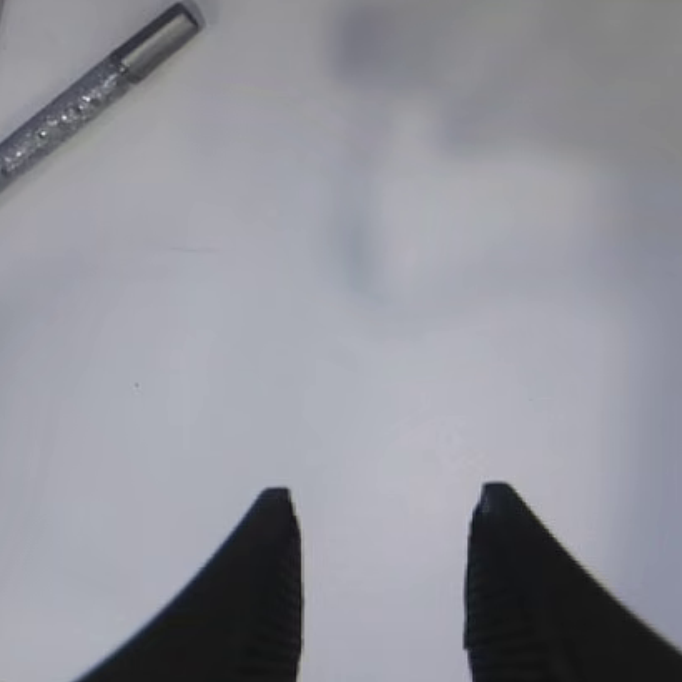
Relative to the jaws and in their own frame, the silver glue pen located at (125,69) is 8.9 centimetres to the left, 3.9 centimetres up and 22.1 centimetres forward.
